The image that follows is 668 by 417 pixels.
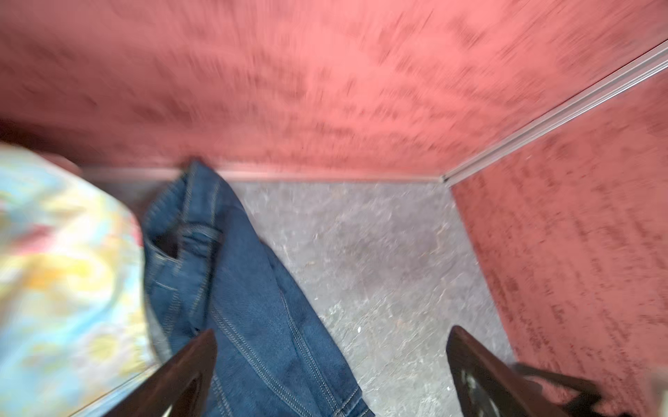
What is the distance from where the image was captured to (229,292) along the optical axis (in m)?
0.299

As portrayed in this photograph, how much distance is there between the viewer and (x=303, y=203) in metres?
0.466

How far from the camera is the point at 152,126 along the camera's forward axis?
30.0 centimetres

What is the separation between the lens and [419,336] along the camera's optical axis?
0.485 m

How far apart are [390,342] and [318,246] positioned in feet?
0.724

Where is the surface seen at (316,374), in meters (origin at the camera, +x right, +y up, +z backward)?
(-0.023, -0.239, -0.358)

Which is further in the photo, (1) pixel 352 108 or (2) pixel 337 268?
(2) pixel 337 268

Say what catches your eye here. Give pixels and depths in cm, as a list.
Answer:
- floral skirt [54,270]: 21.1 cm

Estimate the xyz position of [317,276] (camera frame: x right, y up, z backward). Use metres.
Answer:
(-0.025, -0.118, -0.426)

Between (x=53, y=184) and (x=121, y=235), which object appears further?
(x=121, y=235)

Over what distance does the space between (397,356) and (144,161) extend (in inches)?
21.08

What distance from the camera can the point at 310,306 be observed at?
1.285ft

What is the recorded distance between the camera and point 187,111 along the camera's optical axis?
0.954ft

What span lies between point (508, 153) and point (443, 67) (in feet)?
1.527

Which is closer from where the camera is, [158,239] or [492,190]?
[158,239]

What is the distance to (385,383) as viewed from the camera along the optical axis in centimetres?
41.5

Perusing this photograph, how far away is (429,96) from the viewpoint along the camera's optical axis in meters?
0.379

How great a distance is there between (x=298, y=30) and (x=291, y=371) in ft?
1.267
